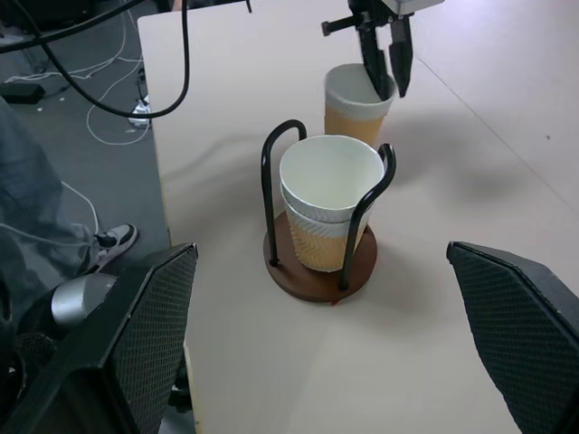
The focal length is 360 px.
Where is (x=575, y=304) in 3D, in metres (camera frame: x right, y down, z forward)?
(0.055, 0.017, 0.067)

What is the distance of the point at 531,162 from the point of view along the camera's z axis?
392 mm

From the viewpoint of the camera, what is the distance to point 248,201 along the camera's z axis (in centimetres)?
36.7

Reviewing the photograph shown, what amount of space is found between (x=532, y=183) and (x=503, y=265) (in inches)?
14.43

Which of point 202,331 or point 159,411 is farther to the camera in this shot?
point 202,331

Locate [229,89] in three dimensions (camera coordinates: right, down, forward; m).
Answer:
(-0.074, -0.168, 0.472)

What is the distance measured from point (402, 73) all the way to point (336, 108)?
0.238ft

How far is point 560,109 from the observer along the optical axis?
44.5 centimetres

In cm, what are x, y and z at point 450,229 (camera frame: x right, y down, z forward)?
(15.9, 1.2, 34.1)

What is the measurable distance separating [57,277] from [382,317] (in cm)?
95.0

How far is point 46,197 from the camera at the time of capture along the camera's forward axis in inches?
32.85

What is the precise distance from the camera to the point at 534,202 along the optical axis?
14.15 inches

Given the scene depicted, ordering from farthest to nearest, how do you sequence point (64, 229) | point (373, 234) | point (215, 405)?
point (64, 229) > point (373, 234) > point (215, 405)

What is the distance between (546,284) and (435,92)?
458mm

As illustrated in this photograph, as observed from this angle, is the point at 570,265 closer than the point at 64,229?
Yes

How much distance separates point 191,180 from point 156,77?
0.202 meters

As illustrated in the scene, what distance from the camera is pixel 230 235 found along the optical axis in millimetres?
343

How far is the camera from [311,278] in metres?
0.306

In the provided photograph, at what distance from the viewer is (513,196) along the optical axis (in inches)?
14.32

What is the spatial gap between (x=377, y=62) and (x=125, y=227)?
106.9 centimetres

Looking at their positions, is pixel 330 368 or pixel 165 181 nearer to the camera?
pixel 330 368

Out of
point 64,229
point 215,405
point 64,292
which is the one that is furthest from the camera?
point 64,229

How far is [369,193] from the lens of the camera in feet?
0.734
